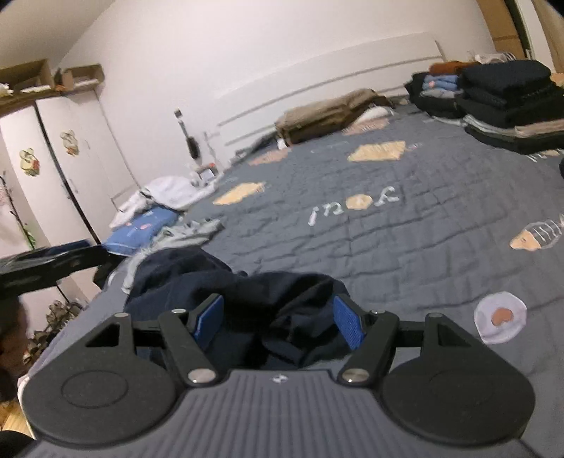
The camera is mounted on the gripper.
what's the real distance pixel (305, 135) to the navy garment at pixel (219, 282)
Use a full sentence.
Pixel (305, 135) and the navy garment at pixel (219, 282) sit about 132.3 cm from each other.

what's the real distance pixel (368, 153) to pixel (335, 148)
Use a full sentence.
Pixel (368, 153) and pixel (335, 148) sit about 24.1 cm from each other.

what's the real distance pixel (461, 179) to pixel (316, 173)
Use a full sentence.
Pixel (461, 179) and pixel (316, 173) sit about 48.3 cm from each other.

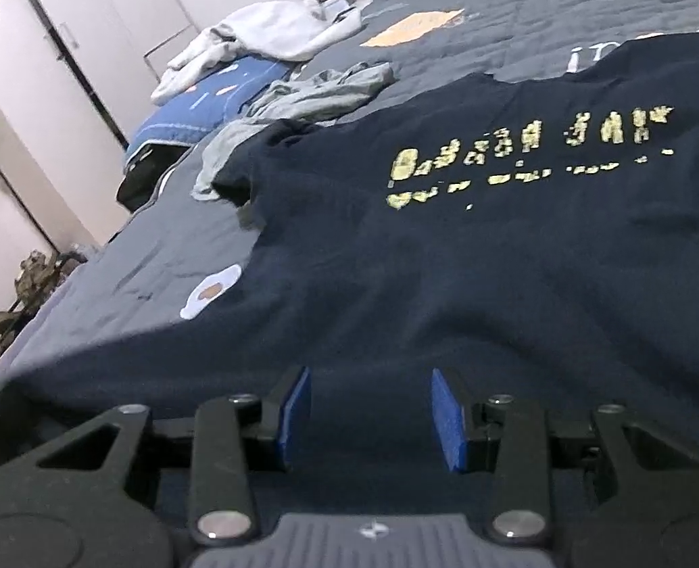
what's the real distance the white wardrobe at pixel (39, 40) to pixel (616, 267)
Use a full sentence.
The white wardrobe at pixel (39, 40) and pixel (616, 267) sit about 226.9 cm from each other.

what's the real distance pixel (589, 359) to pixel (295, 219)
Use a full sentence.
Pixel (589, 359) and pixel (295, 219) sit about 28.6 cm from each other.

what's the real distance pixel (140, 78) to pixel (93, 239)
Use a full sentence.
Pixel (140, 78) and pixel (93, 239) sit about 79.3 cm from each other.

